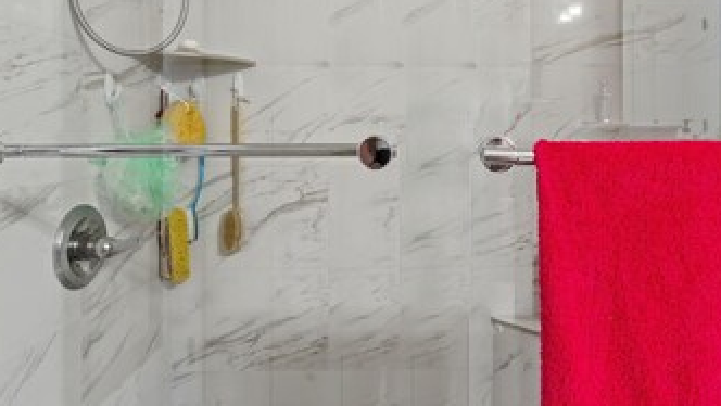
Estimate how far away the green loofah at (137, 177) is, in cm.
97.7
